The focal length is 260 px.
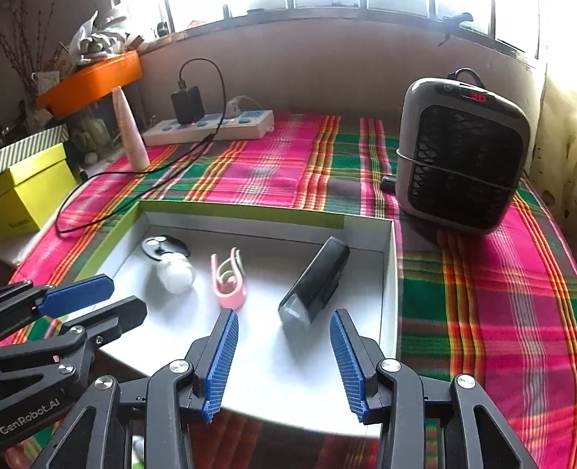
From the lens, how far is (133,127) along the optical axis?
0.325 metres

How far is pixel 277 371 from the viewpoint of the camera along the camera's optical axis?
0.477 feet

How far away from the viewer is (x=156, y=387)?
0.061 m

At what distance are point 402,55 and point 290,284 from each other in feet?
1.549

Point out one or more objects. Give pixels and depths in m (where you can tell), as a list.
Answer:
- black block (318, 280): 0.162 m
- black round disc (165, 246): 0.208 m
- pink clip (229, 282): 0.178 m
- grey heater (460, 154): 0.167 m
- small clear jar (175, 275)

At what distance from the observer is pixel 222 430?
0.391 ft

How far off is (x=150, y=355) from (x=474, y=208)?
11.19 inches

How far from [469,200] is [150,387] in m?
0.244

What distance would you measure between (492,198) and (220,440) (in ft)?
0.879

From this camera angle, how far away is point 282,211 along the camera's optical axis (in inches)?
8.02

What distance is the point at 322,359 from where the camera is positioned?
5.86 inches

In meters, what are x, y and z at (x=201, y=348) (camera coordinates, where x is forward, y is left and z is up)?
(0.086, 0.032, -0.042)

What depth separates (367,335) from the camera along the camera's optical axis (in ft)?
0.514

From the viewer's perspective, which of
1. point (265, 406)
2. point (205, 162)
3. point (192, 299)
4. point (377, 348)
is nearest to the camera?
point (377, 348)

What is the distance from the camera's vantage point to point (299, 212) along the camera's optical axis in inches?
7.88

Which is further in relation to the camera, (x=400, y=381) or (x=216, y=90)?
(x=216, y=90)

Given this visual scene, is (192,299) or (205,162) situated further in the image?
(205,162)

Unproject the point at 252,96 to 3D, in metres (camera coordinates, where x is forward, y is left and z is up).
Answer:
(0.500, 0.075, 0.296)
